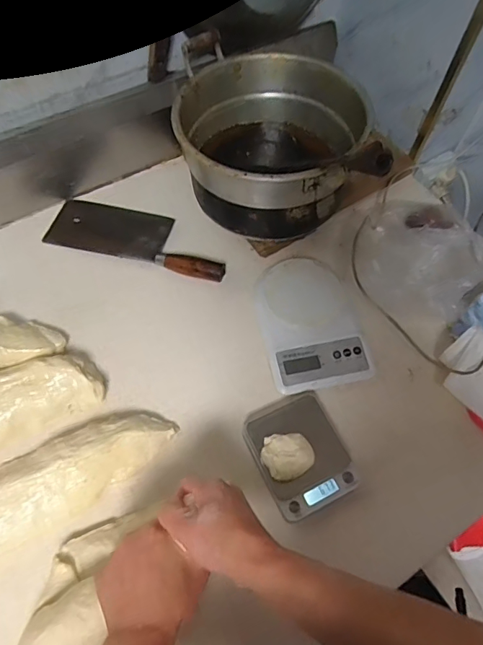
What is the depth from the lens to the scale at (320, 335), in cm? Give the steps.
Edges: (290, 258), (327, 386)
Physical size across the line of sight ≈ 19.6 cm
Size in pixels = √((327 - 290)² + (386 - 258)²) = 133 px
Focal length ≈ 450 px
Depth = focal length × physical size / size in pixels = 450 × 19.6 / 133 = 66.3 cm
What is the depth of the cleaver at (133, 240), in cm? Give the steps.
Edges: (50, 225), (225, 265)
Physical size across the line of sight ≈ 28.7 cm
Size in pixels = √((225 - 50)² + (265 - 225)²) = 180 px
Depth = focal length × physical size / size in pixels = 450 × 28.7 / 180 = 71.8 cm
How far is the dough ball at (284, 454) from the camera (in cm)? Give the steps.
Edges: (260, 457), (315, 457)
Physical size across the line of sight ≈ 6.5 cm
Size in pixels = 315 - 260 = 55 px
Depth = focal length × physical size / size in pixels = 450 × 6.5 / 55 = 53.2 cm
